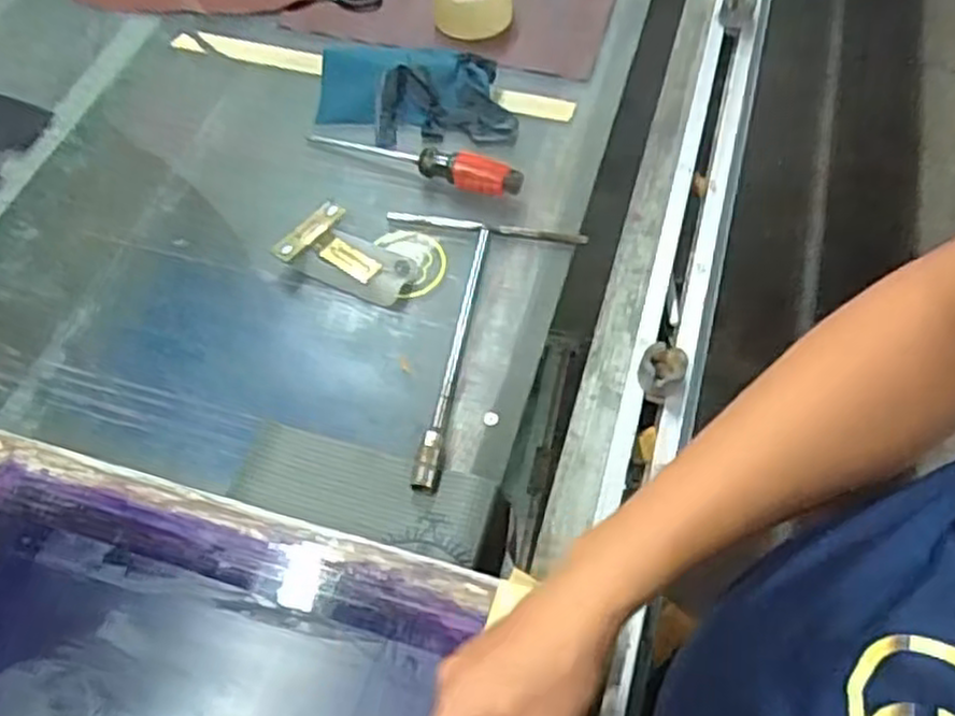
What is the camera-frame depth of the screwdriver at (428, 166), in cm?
82.8
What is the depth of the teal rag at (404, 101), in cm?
88.2
